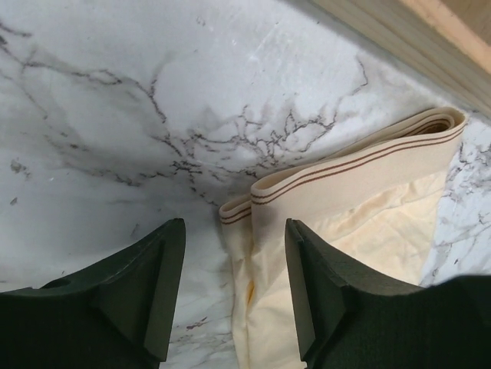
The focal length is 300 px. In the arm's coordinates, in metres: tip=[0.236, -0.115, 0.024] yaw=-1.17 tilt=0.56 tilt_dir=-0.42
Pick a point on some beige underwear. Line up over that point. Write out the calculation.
Beige underwear: pixel (369, 199)
Going straight down, the gripper lands at: (229, 218)
Offset right in the picture ≈ 0.092 m
Offset up in the picture ≈ -0.010 m, ignoring height (the point only appears above the landing spot because of the viewpoint)
Picture right, in the arm's axes = (cos(yaw), sin(yaw)) = (cos(-1.17), sin(-1.17)) = (0.390, -0.921)
Picture up, in the arm's axes = (-sin(yaw), cos(yaw)) = (0.921, 0.390)
Move = offset right × picture right + offset up × picture up = 0.092 × (0.390, -0.921) + (-0.010) × (0.921, 0.390) = (0.027, -0.089) m
Goal = tip + move = (0.236, -0.115) + (0.027, -0.089) = (0.263, -0.204) m
Length of the move = √(0.027² + (-0.089)²) = 0.093 m
Already lined up (within 0.02 m)? 0.093 ≥ 0.02, so no
